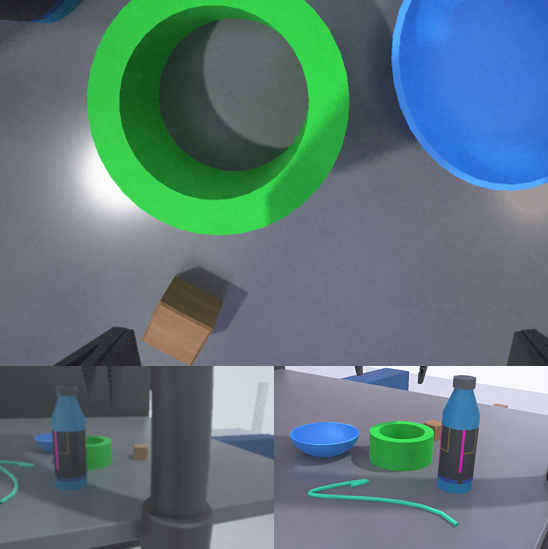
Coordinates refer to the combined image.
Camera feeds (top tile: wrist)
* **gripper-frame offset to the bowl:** Right by 9.1 centimeters, up by 8.5 centimeters, forward by 11.3 centimeters.
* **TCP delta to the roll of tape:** Left by 8.0 centimeters, up by 5.1 centimeters, forward by 8.6 centimeters.
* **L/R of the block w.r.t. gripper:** Left.
